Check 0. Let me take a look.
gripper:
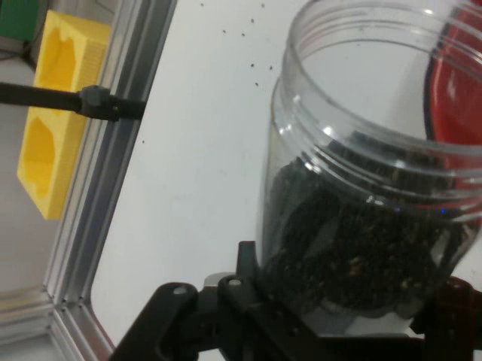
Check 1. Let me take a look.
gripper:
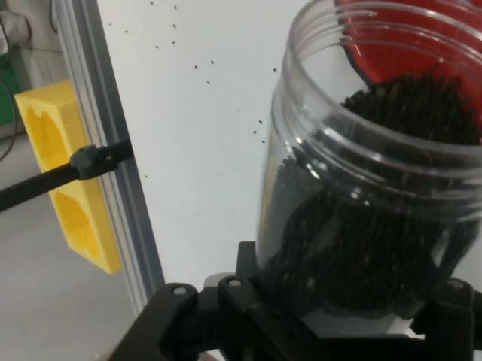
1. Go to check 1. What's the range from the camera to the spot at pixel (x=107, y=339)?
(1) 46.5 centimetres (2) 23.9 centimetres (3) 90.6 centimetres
3
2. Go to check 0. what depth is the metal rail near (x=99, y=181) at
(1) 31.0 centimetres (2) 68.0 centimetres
2
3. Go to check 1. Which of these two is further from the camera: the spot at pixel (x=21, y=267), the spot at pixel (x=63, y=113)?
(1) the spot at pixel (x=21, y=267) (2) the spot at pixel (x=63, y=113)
1
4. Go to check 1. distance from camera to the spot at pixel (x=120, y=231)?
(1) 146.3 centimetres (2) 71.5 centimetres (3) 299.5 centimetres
2
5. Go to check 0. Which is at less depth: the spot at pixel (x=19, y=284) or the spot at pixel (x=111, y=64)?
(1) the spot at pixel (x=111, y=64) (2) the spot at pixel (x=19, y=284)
1
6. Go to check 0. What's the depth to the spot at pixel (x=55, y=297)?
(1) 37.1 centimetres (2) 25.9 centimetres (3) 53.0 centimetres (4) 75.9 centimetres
4
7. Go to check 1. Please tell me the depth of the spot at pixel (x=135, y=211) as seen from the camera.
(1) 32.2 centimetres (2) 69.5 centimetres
2
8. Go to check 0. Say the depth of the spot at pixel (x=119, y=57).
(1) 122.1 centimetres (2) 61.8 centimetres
2
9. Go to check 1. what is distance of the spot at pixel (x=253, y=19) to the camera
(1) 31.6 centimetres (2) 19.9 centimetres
1
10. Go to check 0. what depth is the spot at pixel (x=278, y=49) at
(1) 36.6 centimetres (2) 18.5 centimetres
1
